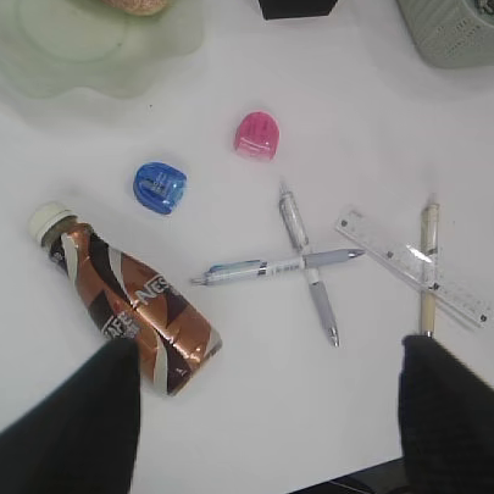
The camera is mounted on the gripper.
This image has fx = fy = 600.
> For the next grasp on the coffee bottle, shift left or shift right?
left
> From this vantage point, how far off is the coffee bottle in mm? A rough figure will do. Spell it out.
four hundred thirteen millimetres
